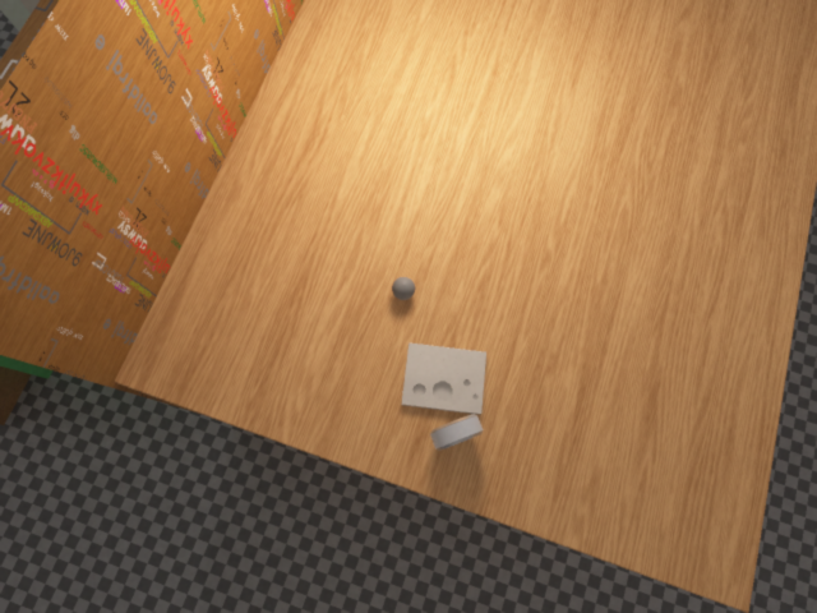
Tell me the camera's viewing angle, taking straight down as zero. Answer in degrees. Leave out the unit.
16
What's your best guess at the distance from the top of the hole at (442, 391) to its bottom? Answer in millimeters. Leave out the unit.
9
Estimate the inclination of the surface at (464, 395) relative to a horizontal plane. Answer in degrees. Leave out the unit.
0
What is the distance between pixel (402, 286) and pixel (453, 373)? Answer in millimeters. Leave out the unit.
179
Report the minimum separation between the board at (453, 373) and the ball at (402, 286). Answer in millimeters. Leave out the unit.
79
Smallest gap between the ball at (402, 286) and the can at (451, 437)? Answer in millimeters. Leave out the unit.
235
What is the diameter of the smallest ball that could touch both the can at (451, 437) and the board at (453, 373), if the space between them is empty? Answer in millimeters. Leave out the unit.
11
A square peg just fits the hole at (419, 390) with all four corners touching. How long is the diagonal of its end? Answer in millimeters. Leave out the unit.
22
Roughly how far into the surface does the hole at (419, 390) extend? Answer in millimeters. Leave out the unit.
8
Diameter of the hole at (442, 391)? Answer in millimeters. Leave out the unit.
36
